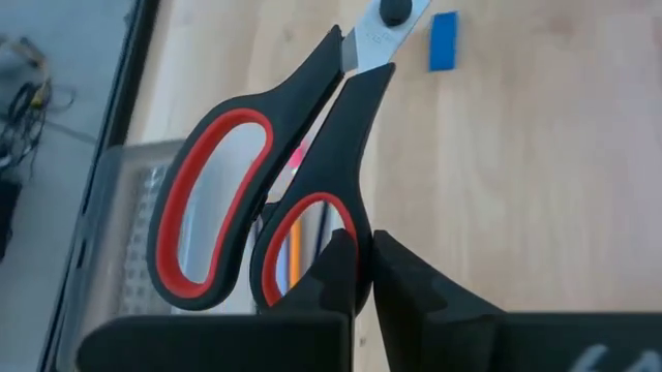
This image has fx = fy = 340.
Prompt: Treating the image as a 2D array with row 0 at the bottom, is the scissors seen at 283,109 in a lower-numbered row than the tiny blue eraser seen at 445,20?
(1) no
(2) yes
Response: 2

Prompt: If the tiny blue eraser seen at 445,20 were picked up and set down right beside the scissors seen at 283,109, would it have moved mostly toward the camera or away from the camera?
(1) toward the camera
(2) away from the camera
Response: 1

Prompt: Poking the scissors seen at 283,109 so it drifts toward the tiny blue eraser seen at 445,20: right or left side, as the camera sees it?
(1) right
(2) left
Response: 2

Prompt: If the two objects were actually the same size, which would look smaller in the image, the tiny blue eraser seen at 445,20 or the scissors seen at 283,109?
(1) the tiny blue eraser
(2) the scissors
Response: 1

Prompt: Viewing this photo on a small screen that starts at the top and scrolls down, which of the tiny blue eraser seen at 445,20 or the scissors seen at 283,109 comes into view last?
(1) the scissors
(2) the tiny blue eraser
Response: 1

Prompt: If you numbered the scissors seen at 283,109 and the tiny blue eraser seen at 445,20 from right to left, which would get number 1: the tiny blue eraser seen at 445,20 or the scissors seen at 283,109?
(1) the tiny blue eraser
(2) the scissors
Response: 1

